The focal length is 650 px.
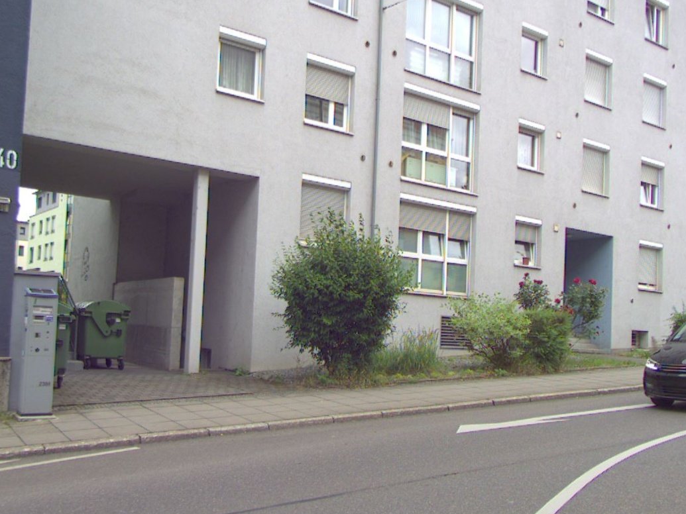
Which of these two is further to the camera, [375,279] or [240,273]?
[240,273]

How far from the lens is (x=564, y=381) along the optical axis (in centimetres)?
1352

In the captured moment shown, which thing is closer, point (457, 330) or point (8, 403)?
point (8, 403)

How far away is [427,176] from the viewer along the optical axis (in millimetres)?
18132

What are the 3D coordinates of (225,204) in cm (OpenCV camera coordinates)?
(-283, -121, 1544)

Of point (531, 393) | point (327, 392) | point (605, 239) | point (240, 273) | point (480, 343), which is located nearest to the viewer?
point (327, 392)

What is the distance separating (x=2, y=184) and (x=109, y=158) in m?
5.54

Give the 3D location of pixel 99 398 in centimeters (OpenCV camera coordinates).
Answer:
(-369, 206, 944)

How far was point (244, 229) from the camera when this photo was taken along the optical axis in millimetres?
14528

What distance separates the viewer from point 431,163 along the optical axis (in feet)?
60.0

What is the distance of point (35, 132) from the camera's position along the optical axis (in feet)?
38.1

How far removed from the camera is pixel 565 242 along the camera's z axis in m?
23.7

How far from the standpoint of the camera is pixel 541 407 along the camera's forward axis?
10621 millimetres

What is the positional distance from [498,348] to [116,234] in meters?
10.5

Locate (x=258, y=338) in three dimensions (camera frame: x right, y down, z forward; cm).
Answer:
(-189, 173, 1424)

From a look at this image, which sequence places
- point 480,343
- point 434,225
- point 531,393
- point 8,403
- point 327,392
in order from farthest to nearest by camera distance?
point 434,225 → point 480,343 → point 531,393 → point 327,392 → point 8,403

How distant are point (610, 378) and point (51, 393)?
36.4 feet

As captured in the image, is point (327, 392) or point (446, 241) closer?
point (327, 392)

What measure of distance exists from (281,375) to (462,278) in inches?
293

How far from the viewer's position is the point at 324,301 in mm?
12365

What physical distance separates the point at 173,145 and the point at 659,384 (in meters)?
9.81

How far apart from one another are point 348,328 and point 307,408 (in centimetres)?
328

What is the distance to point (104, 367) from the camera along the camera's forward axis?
12637 millimetres
